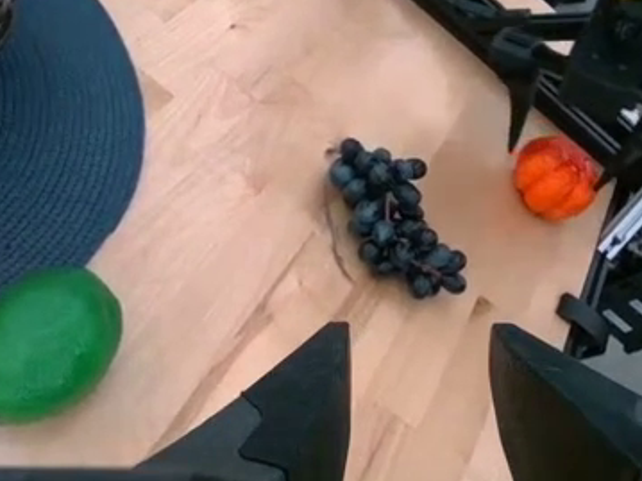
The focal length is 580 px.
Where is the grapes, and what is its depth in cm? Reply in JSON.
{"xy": [396, 220], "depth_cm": 43.0}
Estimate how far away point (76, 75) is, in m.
0.391
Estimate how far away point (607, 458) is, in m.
0.063
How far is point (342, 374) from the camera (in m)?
0.092
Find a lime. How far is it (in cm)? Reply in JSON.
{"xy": [43, 344], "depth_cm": 26.7}
